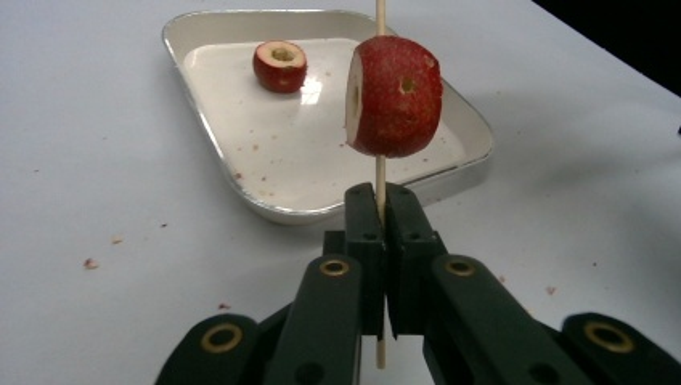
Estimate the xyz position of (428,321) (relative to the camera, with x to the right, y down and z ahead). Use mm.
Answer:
(18, 27, 73)

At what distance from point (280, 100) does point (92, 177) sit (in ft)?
0.315

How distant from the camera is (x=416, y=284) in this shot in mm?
75

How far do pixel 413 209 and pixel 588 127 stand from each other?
0.262 m

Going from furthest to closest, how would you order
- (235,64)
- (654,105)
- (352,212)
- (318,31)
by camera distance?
(654,105), (318,31), (235,64), (352,212)

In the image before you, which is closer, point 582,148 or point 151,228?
point 151,228

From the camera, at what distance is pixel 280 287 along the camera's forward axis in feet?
0.425

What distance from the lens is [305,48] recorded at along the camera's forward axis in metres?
0.233

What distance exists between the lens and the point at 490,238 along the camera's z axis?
172 millimetres

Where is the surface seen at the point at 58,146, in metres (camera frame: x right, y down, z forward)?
(-0.117, -0.019, 0.143)

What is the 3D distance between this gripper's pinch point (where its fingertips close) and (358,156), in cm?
7.1

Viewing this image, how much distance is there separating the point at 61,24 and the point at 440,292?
240mm

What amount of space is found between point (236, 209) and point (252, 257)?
0.077 feet

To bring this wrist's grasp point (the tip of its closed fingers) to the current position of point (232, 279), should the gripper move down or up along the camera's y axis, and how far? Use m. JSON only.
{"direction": "down", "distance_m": 0.024}

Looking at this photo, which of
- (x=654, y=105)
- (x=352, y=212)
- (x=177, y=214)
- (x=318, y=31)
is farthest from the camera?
(x=654, y=105)

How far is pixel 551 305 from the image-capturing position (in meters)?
0.155

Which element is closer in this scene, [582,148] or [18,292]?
[18,292]

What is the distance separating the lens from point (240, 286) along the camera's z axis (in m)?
0.126

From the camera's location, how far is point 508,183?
0.665 ft

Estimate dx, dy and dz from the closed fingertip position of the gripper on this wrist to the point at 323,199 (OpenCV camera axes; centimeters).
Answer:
(-1.7, -0.4, 4.4)

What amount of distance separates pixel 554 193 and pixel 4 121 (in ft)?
0.911

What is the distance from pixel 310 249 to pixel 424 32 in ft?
0.810

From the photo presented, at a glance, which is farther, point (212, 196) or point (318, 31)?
point (318, 31)

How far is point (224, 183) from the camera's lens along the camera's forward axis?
0.152 metres

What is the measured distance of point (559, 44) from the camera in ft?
1.239

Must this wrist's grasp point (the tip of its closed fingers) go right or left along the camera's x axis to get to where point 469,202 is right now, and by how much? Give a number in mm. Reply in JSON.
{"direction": "right", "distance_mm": 59}

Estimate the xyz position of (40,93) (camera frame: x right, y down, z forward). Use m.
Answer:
(-0.136, -0.045, 0.157)
